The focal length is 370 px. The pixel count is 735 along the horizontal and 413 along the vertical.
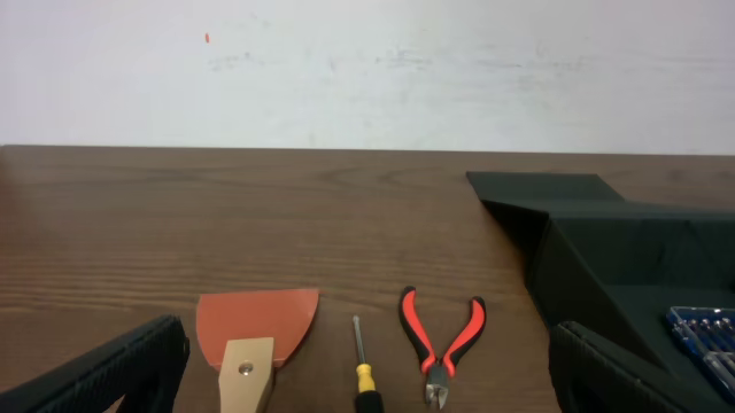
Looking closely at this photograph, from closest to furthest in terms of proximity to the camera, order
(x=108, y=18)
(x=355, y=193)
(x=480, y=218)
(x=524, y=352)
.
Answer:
1. (x=524, y=352)
2. (x=480, y=218)
3. (x=355, y=193)
4. (x=108, y=18)

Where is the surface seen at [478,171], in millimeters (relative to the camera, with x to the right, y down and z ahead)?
(162, -54, 564)

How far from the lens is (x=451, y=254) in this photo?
1.297 ft

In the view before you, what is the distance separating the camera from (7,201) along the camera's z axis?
18.34 inches

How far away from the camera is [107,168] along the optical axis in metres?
0.555

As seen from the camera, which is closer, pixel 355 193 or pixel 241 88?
pixel 355 193

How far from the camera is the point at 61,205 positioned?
46.0 cm

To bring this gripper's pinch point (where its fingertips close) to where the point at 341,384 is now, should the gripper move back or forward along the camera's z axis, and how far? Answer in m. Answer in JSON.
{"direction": "forward", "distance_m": 0.168}

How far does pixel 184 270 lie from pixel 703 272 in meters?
0.499

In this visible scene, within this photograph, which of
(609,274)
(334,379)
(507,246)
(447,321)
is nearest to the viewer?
(334,379)

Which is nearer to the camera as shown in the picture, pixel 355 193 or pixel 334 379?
pixel 334 379

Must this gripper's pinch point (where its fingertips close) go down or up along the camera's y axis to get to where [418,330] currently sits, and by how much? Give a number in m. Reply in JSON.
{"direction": "down", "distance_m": 0.065}

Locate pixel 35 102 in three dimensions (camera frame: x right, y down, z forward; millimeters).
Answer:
(-556, -174, 611)

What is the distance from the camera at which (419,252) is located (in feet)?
1.298

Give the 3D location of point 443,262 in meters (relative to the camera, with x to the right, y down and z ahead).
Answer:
(0.075, 0.056, 0.384)

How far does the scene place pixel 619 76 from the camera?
2.008ft

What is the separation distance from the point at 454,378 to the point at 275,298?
157 millimetres

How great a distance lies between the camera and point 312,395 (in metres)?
0.256

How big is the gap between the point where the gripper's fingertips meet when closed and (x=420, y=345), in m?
0.209

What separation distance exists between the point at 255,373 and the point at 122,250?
0.236 meters

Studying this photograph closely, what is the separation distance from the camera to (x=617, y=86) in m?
0.619

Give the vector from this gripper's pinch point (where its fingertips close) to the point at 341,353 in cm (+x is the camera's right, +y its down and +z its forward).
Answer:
(-2.2, 7.9, 19.1)

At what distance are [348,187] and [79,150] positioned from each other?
0.464m

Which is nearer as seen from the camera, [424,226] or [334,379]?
[334,379]

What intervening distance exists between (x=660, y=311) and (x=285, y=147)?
561 mm

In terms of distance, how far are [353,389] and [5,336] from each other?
27.6cm

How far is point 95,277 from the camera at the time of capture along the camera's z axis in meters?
0.351
